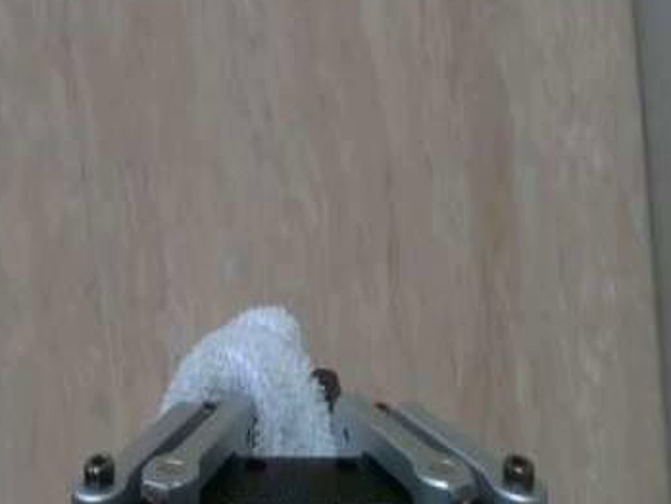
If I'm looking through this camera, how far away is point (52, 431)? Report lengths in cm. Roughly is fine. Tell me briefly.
I'd say 22cm.
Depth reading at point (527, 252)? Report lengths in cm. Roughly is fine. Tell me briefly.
27cm.
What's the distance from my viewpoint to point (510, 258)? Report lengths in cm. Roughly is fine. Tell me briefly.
Somewhere near 27cm.
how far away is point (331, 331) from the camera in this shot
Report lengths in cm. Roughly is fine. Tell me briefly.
The depth is 25cm.
